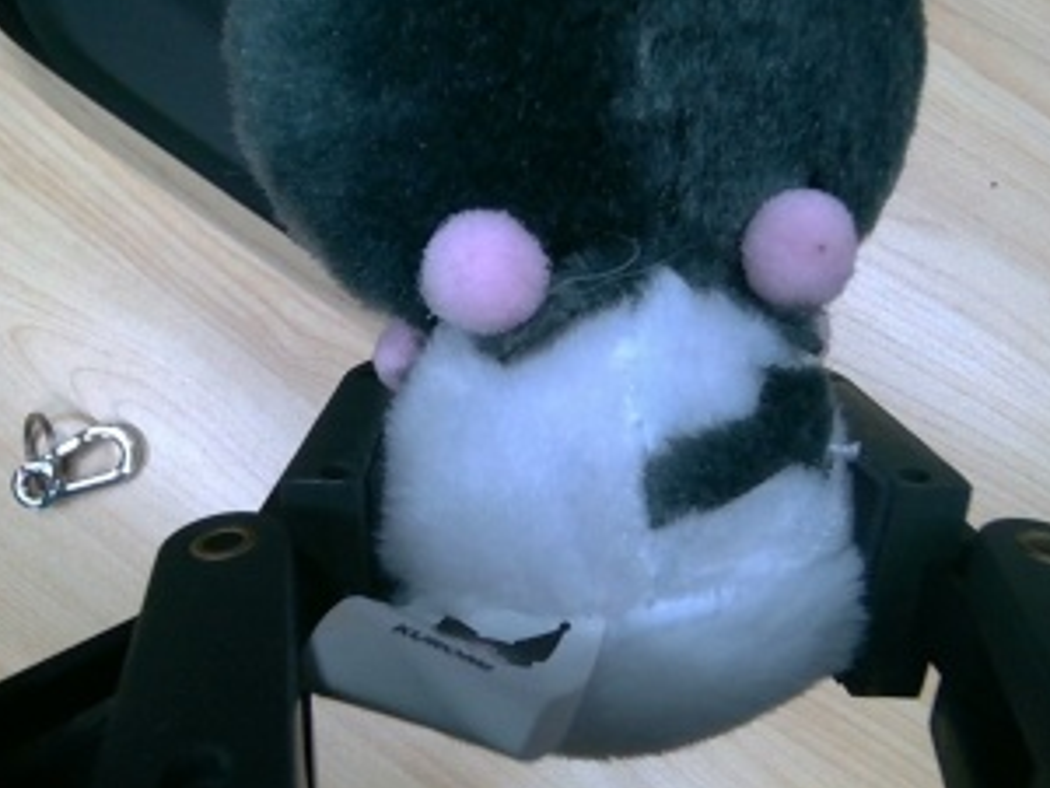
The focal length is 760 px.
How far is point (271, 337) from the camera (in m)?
0.285
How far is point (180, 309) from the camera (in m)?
0.288
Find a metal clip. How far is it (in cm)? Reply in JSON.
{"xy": [43, 481], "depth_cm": 28.8}
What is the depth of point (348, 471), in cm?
8.0
